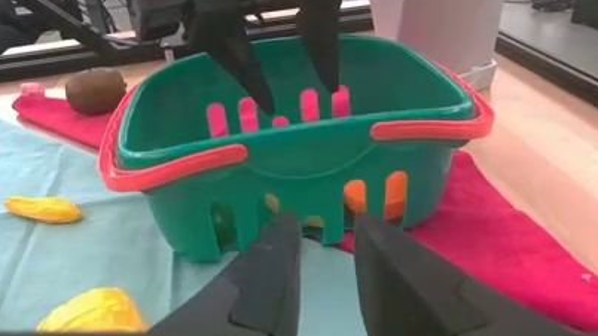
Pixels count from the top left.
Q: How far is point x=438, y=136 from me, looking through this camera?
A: 27.0 cm
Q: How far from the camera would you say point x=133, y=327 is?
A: 24.1 cm
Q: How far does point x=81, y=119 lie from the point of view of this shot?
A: 52.7 cm
